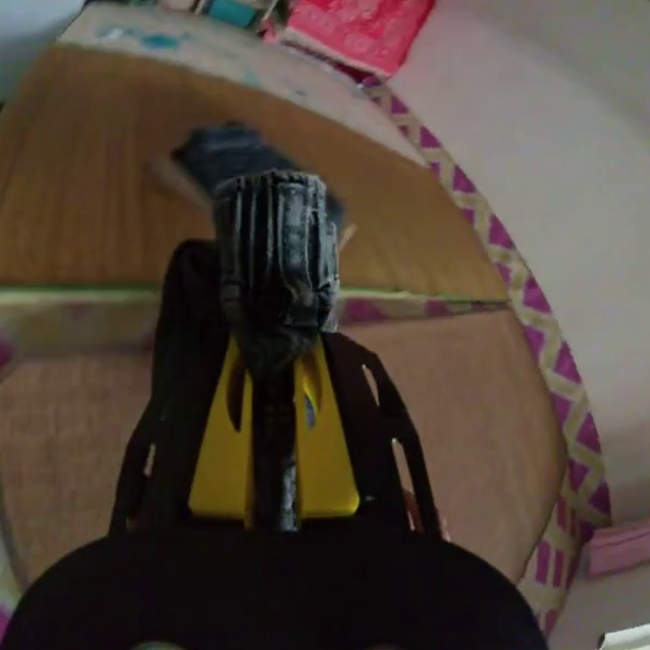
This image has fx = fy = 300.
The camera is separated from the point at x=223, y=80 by 0.980 m.
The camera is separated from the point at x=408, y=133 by 2.060 m.
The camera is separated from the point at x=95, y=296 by 0.381 m.
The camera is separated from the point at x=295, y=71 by 1.538 m.
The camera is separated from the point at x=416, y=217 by 1.279 m.
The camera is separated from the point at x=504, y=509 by 0.814 m.
